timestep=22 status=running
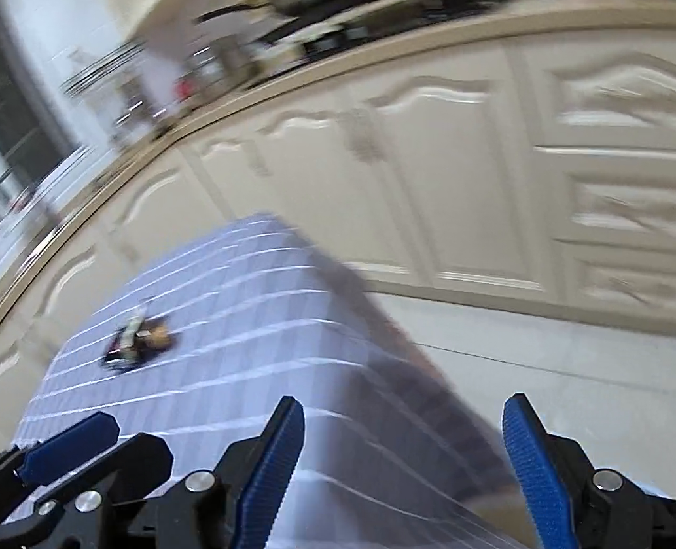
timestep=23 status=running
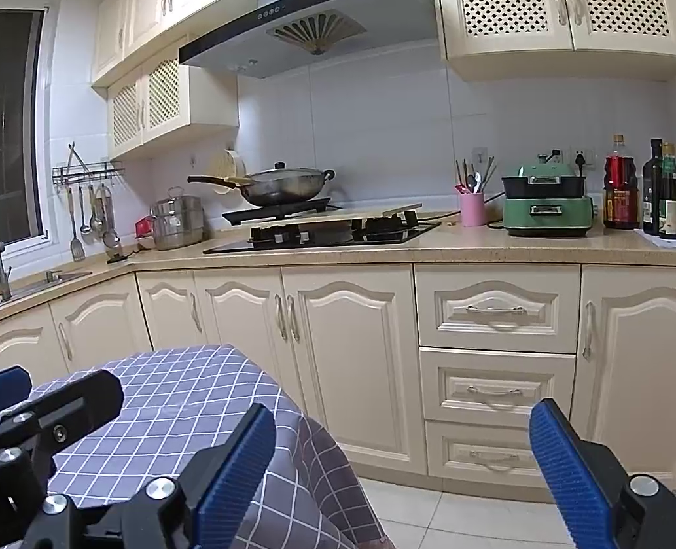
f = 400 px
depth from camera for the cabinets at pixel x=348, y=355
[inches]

44.6 inches.

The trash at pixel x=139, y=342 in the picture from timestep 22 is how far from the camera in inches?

14.0 inches.

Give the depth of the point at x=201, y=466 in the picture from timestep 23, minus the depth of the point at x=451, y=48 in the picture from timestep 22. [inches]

-21.0 inches.

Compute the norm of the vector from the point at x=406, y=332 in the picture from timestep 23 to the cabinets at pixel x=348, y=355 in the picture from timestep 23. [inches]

7.8 inches.

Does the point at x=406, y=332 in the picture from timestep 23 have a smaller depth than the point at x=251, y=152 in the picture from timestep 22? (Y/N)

Y.

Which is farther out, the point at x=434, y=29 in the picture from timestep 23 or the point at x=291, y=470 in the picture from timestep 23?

The point at x=434, y=29 in the picture from timestep 23.

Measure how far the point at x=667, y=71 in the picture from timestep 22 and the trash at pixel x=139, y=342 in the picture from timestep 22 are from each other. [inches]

30.6 inches.

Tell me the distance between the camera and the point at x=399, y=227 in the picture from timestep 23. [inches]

50.9 inches.

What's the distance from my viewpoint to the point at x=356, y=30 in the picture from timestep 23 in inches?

51.0 inches.

